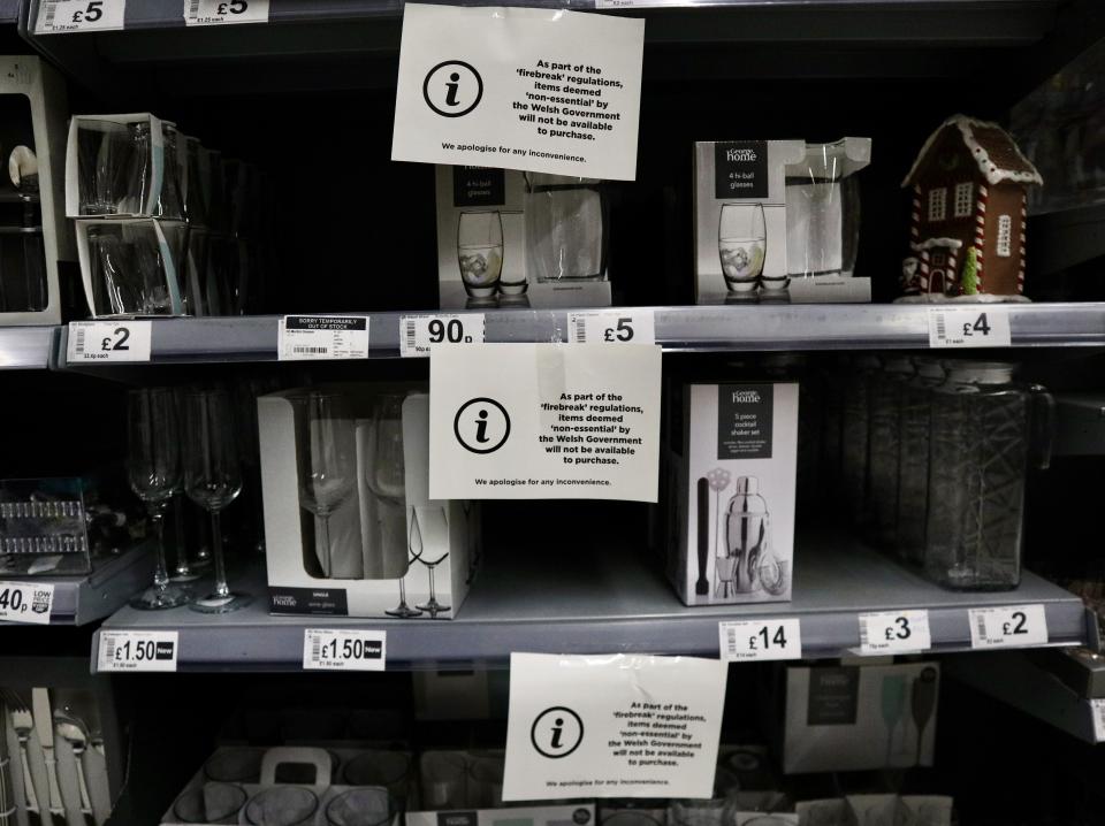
Operator: Any idea how far the gingerbread house ornament at (967, 214) is from the wine glass at (214, 480)? Use metres.
Robot: 0.777 m
Operator: what is distance of pixel (509, 449) to the camera
Use metres.
Robot: 0.940 m
Operator: Quick one: depth of the gingerbread house ornament? Use metres.
Robot: 1.010 m
